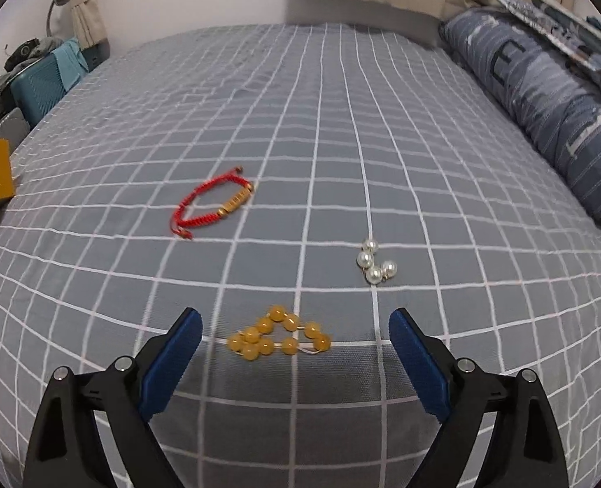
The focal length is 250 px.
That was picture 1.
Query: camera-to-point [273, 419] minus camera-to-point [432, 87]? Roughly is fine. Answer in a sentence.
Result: My estimate is -36 cm.
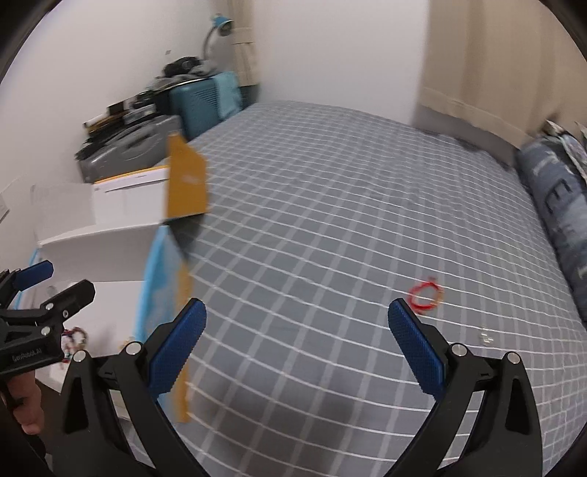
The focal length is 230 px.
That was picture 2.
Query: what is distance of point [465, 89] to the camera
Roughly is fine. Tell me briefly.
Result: Roughly 59 cm from the viewpoint.
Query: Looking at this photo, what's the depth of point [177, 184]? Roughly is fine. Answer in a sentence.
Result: That's 28 cm.
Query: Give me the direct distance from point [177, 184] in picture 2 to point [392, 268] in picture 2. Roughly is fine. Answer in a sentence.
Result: That's roughly 37 cm.
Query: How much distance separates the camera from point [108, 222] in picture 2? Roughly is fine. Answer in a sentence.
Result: It's roughly 42 cm from the lens.
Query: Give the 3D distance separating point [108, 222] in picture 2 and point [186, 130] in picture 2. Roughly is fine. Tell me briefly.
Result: Just about 58 cm.
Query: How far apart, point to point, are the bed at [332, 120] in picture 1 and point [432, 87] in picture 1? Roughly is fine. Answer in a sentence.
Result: My estimate is 38 cm.
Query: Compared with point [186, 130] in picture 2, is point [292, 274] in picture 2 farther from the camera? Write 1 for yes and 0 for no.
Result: 0
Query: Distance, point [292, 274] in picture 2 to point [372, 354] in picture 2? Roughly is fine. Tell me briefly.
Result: approx 17 cm
